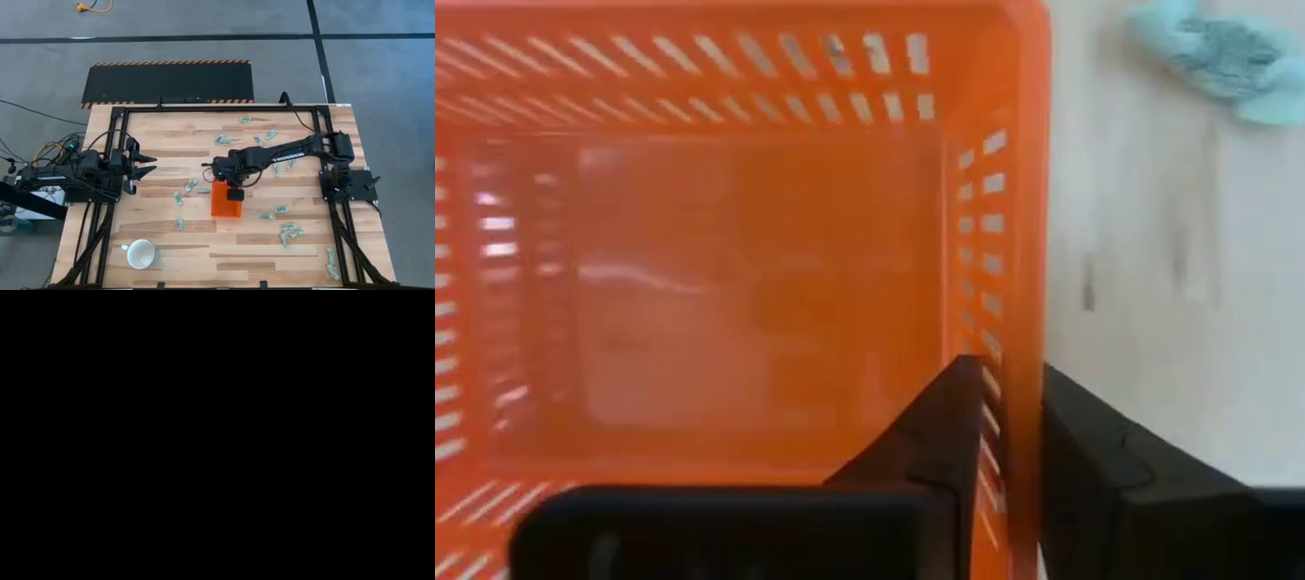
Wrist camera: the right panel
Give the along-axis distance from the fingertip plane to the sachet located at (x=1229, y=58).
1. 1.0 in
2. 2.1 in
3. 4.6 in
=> 2
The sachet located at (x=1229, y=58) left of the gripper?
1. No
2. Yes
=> 1
